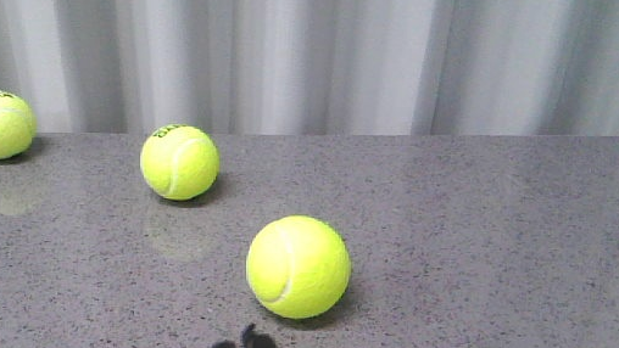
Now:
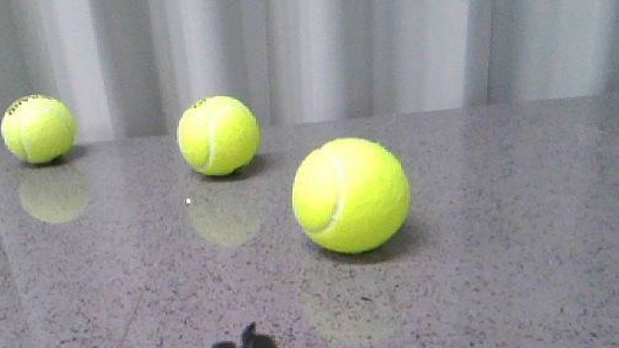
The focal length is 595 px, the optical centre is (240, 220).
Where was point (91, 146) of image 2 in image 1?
[51, 139]
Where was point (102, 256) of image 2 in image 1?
[66, 294]
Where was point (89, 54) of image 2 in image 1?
[53, 49]
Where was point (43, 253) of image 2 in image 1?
[8, 284]
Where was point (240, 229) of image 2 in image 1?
[196, 273]
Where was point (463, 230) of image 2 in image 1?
[393, 297]
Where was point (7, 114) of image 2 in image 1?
out of view
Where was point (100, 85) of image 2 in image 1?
[63, 81]
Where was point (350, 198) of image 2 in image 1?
[297, 279]
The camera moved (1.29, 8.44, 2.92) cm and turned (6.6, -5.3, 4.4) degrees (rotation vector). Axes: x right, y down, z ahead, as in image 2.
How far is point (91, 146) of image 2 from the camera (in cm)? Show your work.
Same point in image 1: (51, 139)
Lens distortion: small
Without the rotation = (51, 139) rotated by (-6.6, 5.3, -4.4) degrees = (108, 221)
Shift in y = 221 − 146 = 75 px
Pixels from centre = 221 − 220 = 1 px
Depth = (focal length × move down − pixels from centre × move ahead) / shift = (595 × 8.44 − 1 × 2.92) / 75 = (5021.8 − 2.92) / 75 = 5018.88 / 75 = 66.9 cm
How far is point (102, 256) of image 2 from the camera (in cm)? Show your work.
Same point in image 1: (66, 294)
Lens distortion: small
Without the rotation = (66, 294) rotated by (-6.6, 5.3, -4.4) degrees = (130, 374)
Shift in y = 374 − 256 = 118 px
Pixels from centre = 374 − 220 = 154 px
Depth = (focal length × move down − pixels from centre × move ahead) / shift = (595 × 8.44 − 154 × 2.92) / 118 = (5021.8 − 449.68) / 118 = 4572.12 / 118 = 38.7 cm
